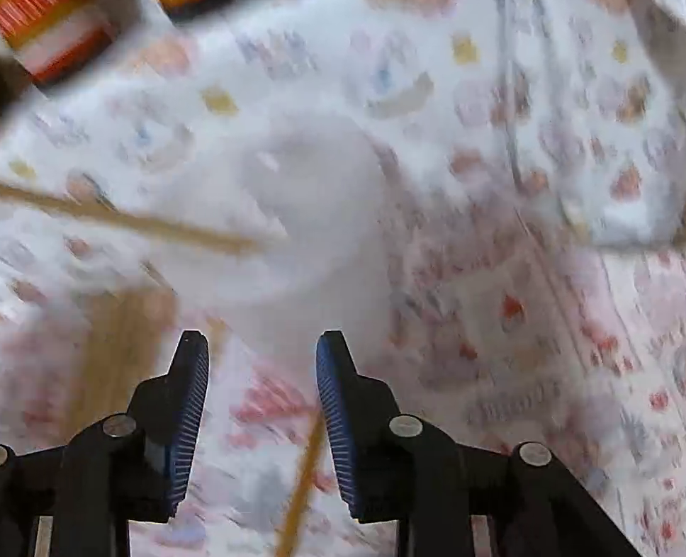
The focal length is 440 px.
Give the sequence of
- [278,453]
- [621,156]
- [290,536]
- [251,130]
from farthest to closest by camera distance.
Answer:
1. [621,156]
2. [251,130]
3. [278,453]
4. [290,536]

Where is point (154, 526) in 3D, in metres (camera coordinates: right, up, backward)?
(-0.087, -0.129, -0.179)

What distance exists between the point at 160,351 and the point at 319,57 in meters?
0.197

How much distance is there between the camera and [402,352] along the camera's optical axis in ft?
0.705

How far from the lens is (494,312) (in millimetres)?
212

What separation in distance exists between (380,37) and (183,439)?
0.191 m

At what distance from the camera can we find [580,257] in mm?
203

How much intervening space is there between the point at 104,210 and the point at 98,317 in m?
0.097

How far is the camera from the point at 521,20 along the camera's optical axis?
0.188 m

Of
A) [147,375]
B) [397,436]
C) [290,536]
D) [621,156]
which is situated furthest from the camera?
[621,156]

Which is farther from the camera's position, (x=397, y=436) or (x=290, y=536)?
(x=290, y=536)

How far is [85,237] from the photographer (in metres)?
0.257

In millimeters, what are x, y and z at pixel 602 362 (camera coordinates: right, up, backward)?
(119, -40, -171)

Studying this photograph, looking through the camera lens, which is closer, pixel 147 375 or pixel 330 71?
pixel 330 71

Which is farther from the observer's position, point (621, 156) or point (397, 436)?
point (621, 156)

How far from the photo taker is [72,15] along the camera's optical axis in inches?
6.96

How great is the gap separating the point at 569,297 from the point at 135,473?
197 mm

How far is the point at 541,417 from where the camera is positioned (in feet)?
0.558

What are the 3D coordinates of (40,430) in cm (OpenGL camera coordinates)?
(-20.0, -11.3, -23.3)

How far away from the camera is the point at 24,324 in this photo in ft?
1.022

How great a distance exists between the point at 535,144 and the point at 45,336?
1.283 ft

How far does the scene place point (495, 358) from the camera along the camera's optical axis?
0.647 feet

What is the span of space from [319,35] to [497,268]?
0.492 feet
